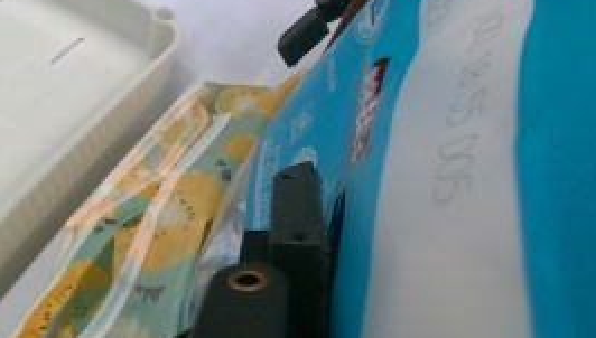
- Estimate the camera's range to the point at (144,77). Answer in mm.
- Depth: 302 millimeters.
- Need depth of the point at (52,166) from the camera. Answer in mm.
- It's 246 millimeters away.
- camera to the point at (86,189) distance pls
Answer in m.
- I'd say 0.286 meters.
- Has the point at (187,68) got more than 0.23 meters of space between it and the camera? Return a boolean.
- True
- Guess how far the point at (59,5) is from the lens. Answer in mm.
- 362 millimeters, roughly.
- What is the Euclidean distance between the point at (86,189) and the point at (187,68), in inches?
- Roughly 5.2 inches.
